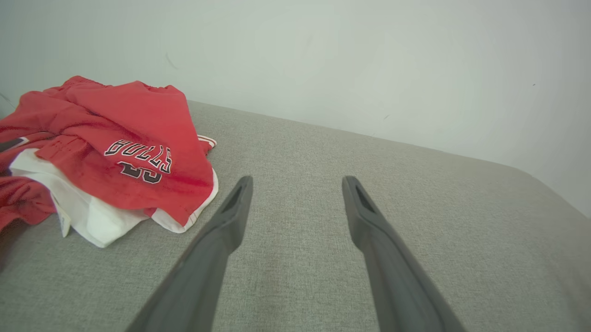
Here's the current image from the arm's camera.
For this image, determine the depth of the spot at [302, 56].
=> About 0.527 metres
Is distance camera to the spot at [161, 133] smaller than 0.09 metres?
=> No
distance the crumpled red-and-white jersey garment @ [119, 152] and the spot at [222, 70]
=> About 0.404 metres
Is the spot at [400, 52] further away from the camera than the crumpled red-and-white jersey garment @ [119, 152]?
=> Yes
